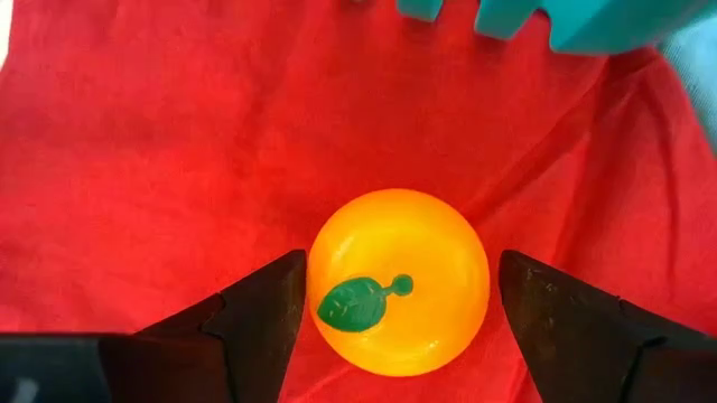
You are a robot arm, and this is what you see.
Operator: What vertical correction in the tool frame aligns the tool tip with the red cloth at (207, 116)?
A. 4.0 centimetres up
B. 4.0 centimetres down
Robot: A
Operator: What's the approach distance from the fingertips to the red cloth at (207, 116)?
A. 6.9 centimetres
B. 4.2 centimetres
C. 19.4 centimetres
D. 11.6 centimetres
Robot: B
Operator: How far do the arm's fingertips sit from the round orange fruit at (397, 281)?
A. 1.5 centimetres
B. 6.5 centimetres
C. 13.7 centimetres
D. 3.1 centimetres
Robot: A
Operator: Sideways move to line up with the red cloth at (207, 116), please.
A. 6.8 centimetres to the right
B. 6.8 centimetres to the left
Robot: B
